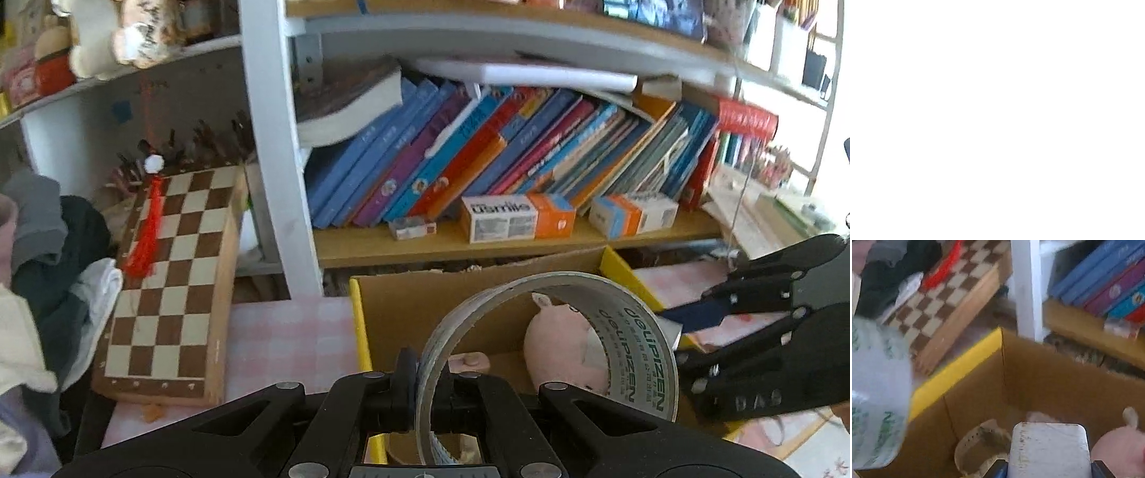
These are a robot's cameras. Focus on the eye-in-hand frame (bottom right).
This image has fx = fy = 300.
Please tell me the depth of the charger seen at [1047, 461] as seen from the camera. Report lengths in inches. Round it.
5
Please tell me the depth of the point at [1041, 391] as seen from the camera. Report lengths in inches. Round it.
13
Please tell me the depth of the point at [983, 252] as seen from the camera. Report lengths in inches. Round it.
20
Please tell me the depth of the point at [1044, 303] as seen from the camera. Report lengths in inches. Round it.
21
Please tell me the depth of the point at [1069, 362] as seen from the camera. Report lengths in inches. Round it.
11
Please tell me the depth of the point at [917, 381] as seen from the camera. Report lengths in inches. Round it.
18
